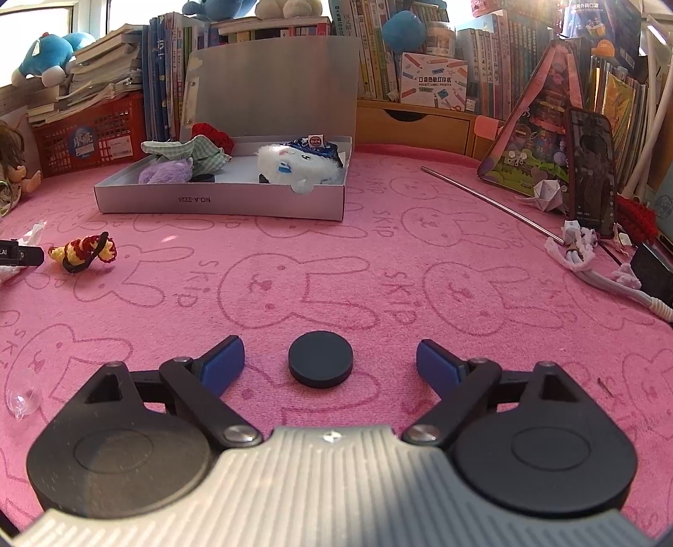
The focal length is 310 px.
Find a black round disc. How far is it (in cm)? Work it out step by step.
Position in the image: (319, 357)
Opposite edges: (288, 357), (352, 361)
Span in pixels = √((352 - 288)² + (361 - 357)²) = 64 px
Physical span ≈ 3.2 cm
Distance = focal length × physical span / span in pixels = 310 × 3.2 / 64 = 15.5 cm
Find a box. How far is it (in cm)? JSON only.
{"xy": [431, 80], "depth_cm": 45.1}
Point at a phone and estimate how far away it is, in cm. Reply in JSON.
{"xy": [592, 177], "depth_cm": 27.7}
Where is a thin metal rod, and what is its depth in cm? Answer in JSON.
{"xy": [526, 221], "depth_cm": 31.0}
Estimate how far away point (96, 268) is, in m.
0.215
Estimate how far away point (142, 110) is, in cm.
47.6
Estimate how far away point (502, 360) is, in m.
0.156
